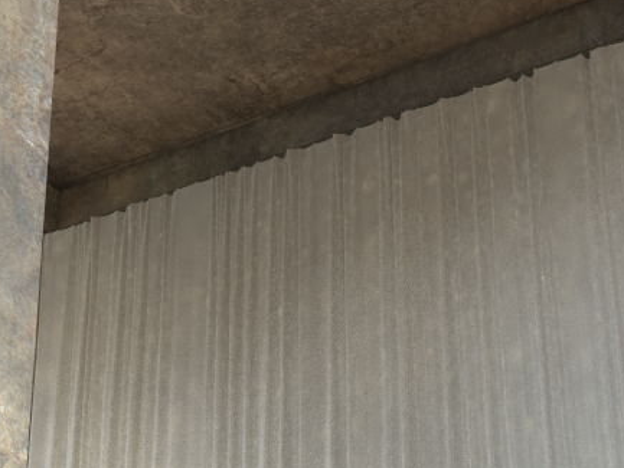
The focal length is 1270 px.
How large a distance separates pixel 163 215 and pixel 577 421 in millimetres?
5692

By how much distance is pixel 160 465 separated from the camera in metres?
13.0

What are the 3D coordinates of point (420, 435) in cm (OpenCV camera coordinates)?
(101, 186, 1168)

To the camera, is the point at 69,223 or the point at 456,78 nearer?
the point at 456,78

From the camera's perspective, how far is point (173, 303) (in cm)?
1394

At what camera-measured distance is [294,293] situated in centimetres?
1317

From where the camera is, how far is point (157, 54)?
13.6m

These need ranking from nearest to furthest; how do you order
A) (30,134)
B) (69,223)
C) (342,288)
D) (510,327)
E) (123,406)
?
(30,134), (510,327), (342,288), (123,406), (69,223)

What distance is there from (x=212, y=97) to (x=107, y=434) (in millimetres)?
3845

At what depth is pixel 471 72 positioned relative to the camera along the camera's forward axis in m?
13.4

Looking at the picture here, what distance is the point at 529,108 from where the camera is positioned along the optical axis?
41.6 feet

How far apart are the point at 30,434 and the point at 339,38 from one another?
216 inches

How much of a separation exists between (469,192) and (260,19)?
2729mm

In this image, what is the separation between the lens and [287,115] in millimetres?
14458

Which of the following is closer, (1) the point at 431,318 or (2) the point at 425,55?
(1) the point at 431,318

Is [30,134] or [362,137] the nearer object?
[30,134]

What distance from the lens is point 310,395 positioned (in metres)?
12.4

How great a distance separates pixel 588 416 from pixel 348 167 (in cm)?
398

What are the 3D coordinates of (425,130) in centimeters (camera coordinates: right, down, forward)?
(114, -101, 1315)

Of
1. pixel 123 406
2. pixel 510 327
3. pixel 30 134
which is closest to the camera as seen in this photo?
pixel 30 134

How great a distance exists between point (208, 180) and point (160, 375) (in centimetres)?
230

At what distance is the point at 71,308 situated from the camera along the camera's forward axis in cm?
1473

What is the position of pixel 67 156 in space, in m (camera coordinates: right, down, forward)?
(-2.88, -0.89, 15.24)
